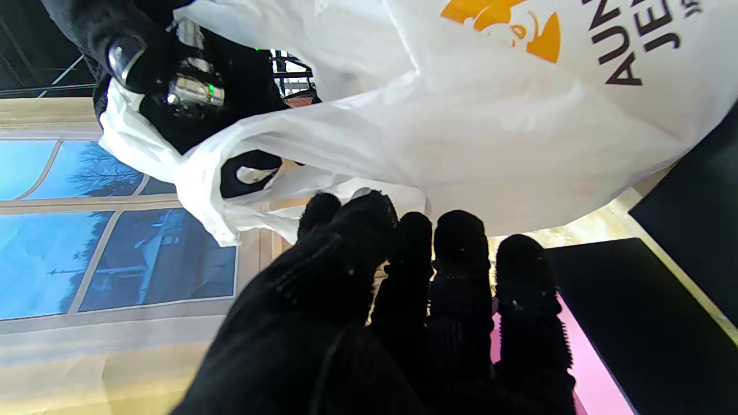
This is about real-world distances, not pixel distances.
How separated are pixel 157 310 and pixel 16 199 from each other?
0.46 meters

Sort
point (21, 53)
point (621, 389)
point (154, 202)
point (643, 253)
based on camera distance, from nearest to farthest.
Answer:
point (621, 389)
point (643, 253)
point (154, 202)
point (21, 53)

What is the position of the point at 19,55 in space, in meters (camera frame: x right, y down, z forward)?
(-3.373, -1.534, 2.984)

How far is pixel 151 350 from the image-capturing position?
0.45 metres

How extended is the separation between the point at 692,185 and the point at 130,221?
31.45 inches

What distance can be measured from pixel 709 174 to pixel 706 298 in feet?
0.22

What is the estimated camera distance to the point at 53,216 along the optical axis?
2.032 feet

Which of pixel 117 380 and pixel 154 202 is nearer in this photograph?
pixel 117 380

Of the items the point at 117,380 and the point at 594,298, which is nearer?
the point at 594,298

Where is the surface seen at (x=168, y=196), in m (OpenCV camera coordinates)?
(-0.449, -0.038, 0.714)

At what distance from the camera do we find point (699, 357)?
0.14 meters

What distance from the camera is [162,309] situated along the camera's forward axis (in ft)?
1.64

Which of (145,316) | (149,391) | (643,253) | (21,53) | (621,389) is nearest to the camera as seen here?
(621,389)

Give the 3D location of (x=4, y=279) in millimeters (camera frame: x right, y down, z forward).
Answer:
(-589, 109, 501)

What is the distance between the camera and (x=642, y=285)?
0.17m

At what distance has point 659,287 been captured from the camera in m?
0.17

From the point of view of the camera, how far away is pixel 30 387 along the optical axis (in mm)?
393

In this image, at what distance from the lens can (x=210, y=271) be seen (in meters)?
0.57

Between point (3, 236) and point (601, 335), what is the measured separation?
885mm

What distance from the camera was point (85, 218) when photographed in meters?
0.62

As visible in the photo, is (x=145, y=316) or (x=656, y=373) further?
(x=145, y=316)

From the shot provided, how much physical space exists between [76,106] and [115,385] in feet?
3.19

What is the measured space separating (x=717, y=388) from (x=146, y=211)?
0.82 meters
